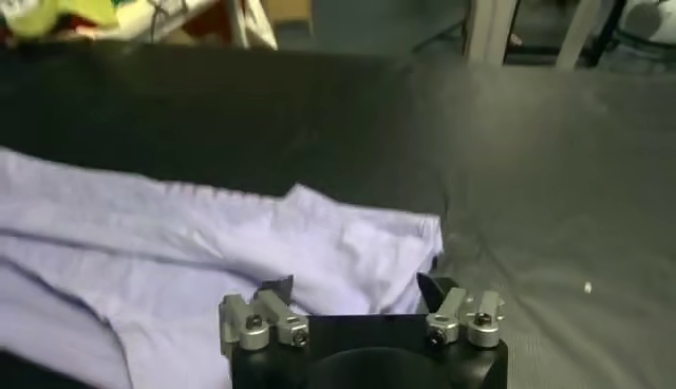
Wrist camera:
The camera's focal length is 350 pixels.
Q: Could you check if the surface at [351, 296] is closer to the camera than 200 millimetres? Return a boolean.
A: False
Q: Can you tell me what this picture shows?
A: A gripper is held over a dark covered surface where a crumpled pale lavender cloth lies, with a cluttered room in the background.
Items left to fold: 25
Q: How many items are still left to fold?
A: 25 items
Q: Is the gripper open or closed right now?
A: The gripper is open.
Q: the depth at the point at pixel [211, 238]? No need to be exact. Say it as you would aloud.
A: Three hundred seventy-five millimetres.
